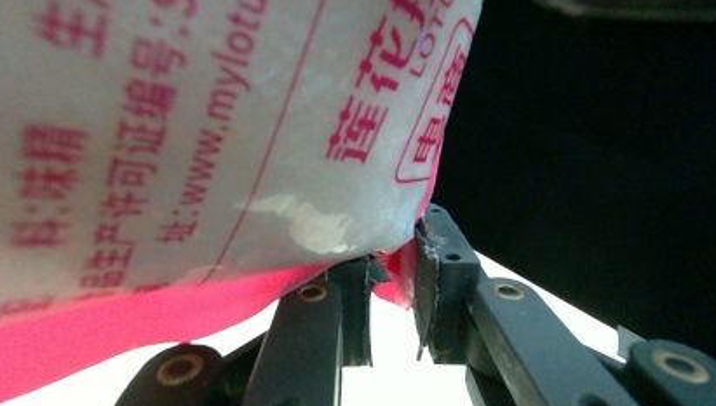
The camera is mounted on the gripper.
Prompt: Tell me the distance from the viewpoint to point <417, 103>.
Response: The camera is 6.4 cm from point <417, 103>.

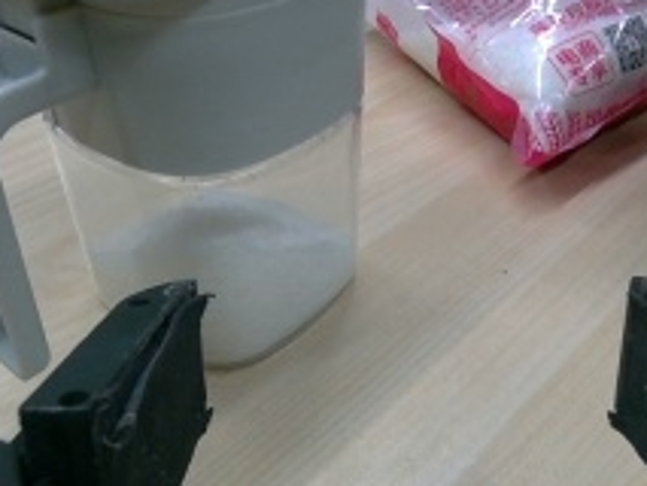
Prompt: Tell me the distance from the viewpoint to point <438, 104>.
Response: The camera is 33.5 cm from point <438, 104>.

